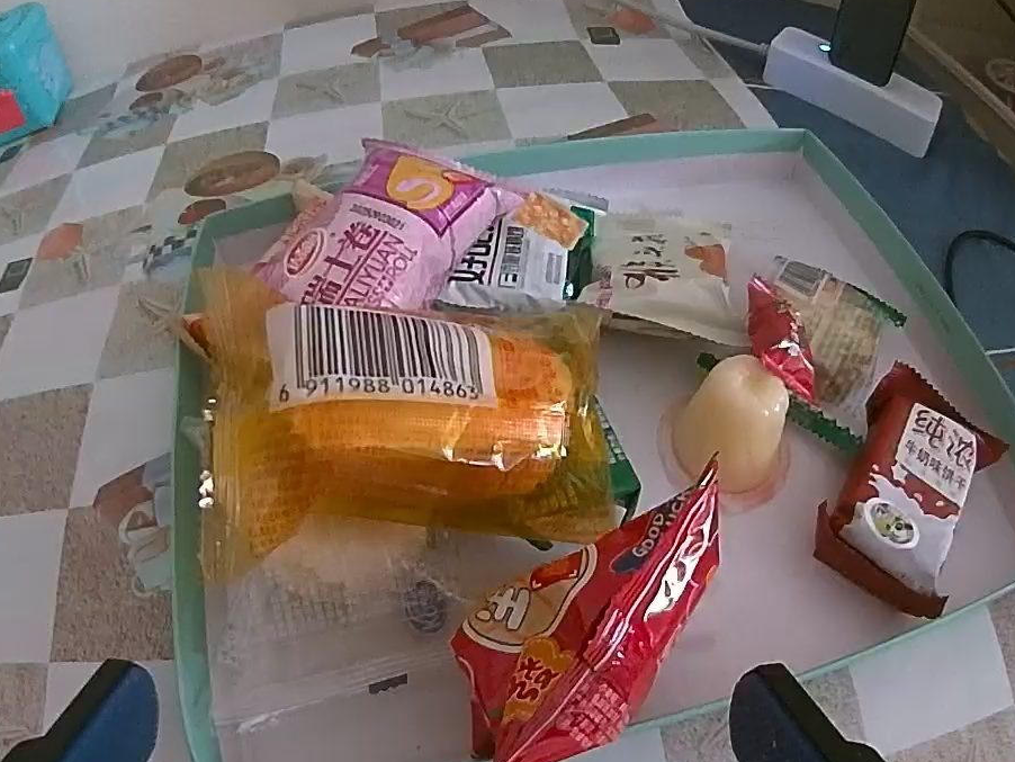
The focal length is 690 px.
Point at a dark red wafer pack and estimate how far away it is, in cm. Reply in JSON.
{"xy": [559, 652], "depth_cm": 13.3}
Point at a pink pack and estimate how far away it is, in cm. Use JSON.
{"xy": [378, 245], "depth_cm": 20.2}
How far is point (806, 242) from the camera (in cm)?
27.4
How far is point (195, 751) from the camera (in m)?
0.16
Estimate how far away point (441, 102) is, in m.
0.35
